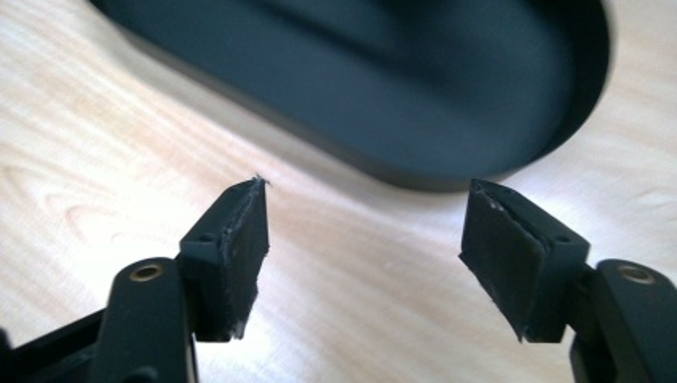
the spot at (605,24) z distance from camera - 17 centimeters
the spot at (385,211) z distance from camera - 17 centimeters
the spot at (283,262) z distance from camera - 17 centimeters
the spot at (264,133) z distance from camera - 19 centimeters
the spot at (481,174) z distance from camera - 17 centimeters
the spot at (208,40) z distance from camera - 20 centimeters
the spot at (446,219) distance to camera - 17 centimeters
